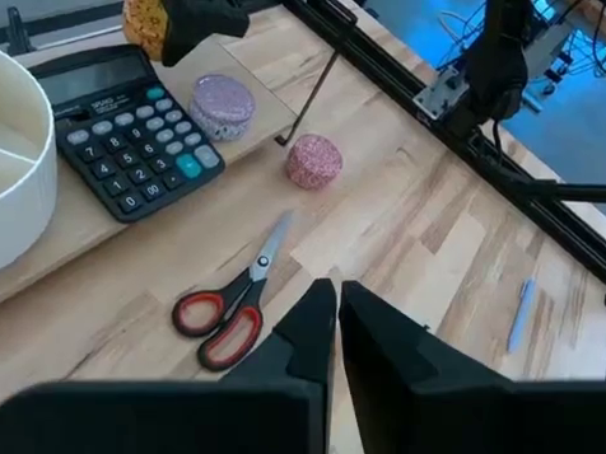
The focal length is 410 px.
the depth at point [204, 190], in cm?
46.8 cm.
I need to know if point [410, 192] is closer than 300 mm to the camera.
No.
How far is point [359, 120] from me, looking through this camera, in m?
0.665 m.
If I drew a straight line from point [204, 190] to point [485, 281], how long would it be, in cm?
40.1 cm.
